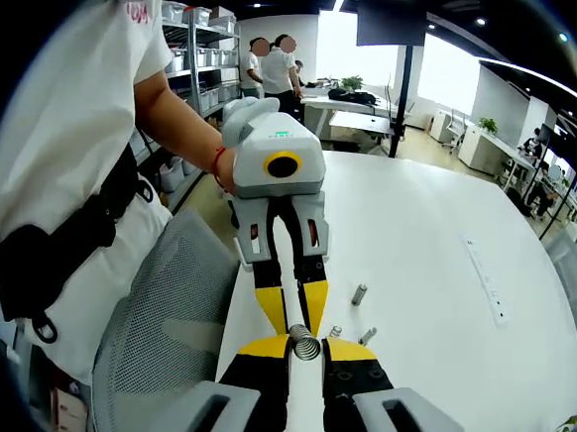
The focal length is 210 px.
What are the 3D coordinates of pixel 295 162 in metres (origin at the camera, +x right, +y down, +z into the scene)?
(0.005, -0.037, 0.141)

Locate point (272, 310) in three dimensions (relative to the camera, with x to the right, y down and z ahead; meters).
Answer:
(-0.015, 0.081, 0.167)

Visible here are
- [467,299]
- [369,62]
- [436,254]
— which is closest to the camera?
[467,299]

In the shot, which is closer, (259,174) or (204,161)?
(259,174)

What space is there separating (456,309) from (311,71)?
458.1 cm

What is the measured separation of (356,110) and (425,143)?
97.62 inches

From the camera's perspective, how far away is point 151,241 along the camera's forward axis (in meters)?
0.244

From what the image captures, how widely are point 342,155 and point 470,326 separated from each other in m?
0.720

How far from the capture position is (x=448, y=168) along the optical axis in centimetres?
254.5

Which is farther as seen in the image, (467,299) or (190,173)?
(190,173)

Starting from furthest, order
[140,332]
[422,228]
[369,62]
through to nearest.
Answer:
1. [369,62]
2. [422,228]
3. [140,332]

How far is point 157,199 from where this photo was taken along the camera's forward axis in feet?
0.924

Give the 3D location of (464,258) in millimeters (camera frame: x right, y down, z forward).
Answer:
(450, 96, 393)

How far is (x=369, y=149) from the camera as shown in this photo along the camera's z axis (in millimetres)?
2432

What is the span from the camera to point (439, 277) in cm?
35.8

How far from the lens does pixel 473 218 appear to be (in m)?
0.512

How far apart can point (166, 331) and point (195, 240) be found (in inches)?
6.45

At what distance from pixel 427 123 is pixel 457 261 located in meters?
4.986

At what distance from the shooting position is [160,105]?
0.797ft

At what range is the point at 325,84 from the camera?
2.986 m

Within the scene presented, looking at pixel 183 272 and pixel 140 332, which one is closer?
pixel 140 332

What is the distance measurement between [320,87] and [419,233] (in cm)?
264.9

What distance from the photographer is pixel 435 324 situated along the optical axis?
11.08 inches
